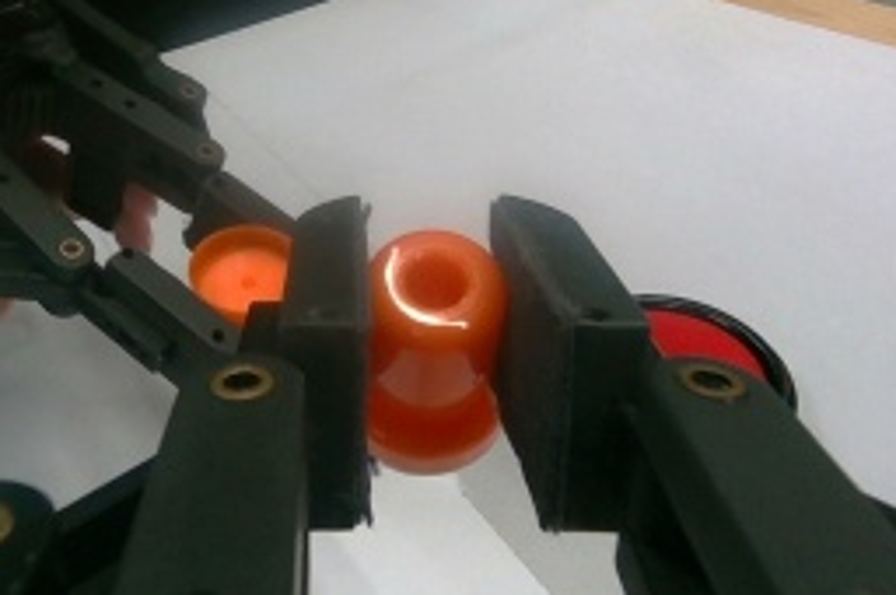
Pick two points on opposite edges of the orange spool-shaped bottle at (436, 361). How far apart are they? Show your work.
True span ≈ 3.1 cm
Edge pixels: (434, 471), (440, 233)
Span in pixels = √((440 − 434)² + (471 − 233)²) = 238 px
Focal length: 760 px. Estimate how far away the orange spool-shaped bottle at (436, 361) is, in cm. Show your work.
Depth = focal length × true span ÷ span in pixels = 760 × 3.1 ÷ 238 = 9.9 cm
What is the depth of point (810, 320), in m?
0.244
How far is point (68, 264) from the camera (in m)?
0.153
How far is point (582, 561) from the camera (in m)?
0.190
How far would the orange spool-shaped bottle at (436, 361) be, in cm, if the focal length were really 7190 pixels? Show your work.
Depth = focal length × true span ÷ span in pixels = 7190 × 3.1 ÷ 238 = 93.7 cm
